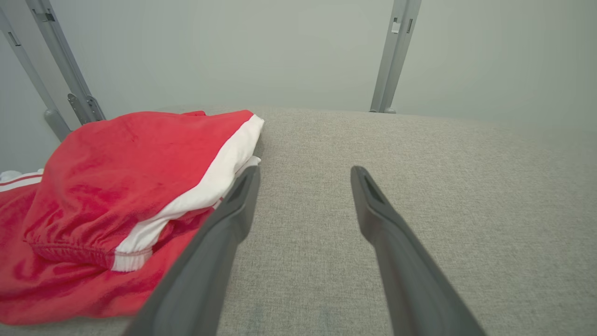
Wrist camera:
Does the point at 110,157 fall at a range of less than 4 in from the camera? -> No
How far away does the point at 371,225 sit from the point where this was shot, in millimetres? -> 85 mm
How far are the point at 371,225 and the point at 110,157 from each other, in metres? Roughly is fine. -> 0.22 m
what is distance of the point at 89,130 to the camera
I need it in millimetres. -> 199 mm
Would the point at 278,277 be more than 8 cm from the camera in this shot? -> Yes
